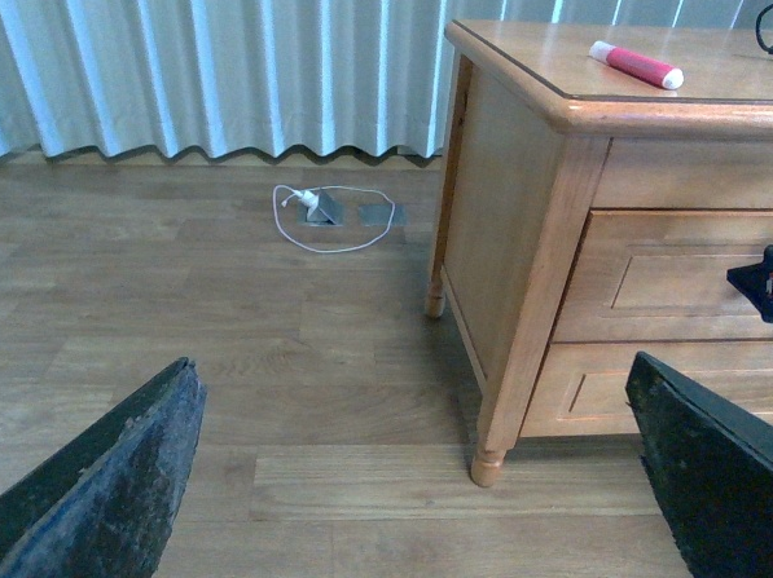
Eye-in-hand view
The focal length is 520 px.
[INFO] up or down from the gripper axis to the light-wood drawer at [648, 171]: down
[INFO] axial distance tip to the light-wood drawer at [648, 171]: 32.0 centimetres
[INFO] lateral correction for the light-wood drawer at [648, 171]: right
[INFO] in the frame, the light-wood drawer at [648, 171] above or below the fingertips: above
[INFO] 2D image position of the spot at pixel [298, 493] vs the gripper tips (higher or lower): lower
